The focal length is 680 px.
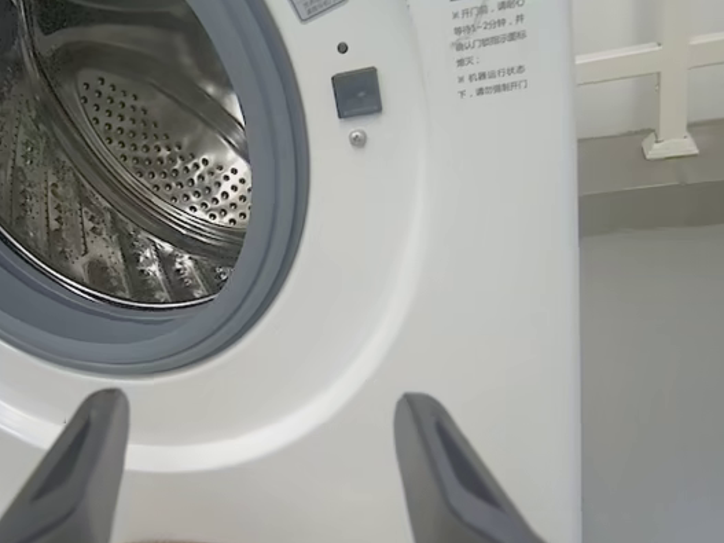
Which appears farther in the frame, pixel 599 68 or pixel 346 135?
pixel 599 68

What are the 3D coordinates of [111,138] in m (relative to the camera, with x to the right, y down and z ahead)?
(-0.264, -0.143, 0.698)

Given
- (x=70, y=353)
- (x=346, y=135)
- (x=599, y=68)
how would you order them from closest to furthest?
(x=346, y=135)
(x=70, y=353)
(x=599, y=68)

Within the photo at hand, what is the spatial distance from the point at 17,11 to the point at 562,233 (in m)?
0.559

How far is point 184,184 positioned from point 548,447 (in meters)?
0.471

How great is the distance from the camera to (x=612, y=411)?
0.760m

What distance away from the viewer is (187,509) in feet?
1.615

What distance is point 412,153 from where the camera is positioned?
33.9cm

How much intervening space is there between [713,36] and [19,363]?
39.93 inches

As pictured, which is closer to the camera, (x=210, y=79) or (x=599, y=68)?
(x=210, y=79)

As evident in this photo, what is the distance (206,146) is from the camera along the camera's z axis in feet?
2.284

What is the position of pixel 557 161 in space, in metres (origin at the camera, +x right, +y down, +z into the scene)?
(0.082, -0.047, 0.314)

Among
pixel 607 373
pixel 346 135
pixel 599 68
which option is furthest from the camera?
pixel 599 68

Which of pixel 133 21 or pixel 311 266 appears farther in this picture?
pixel 133 21

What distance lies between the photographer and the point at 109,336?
46.2 cm

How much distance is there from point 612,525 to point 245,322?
0.406m

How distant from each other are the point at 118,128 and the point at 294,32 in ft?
1.432

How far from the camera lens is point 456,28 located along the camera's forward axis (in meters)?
0.293

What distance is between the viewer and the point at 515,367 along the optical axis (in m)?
0.373

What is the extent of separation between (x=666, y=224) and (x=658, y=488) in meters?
0.513

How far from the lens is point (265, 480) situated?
45.8 cm

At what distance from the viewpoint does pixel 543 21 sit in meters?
0.287

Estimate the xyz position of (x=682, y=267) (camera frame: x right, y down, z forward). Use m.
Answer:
(0.421, -0.004, 0.994)
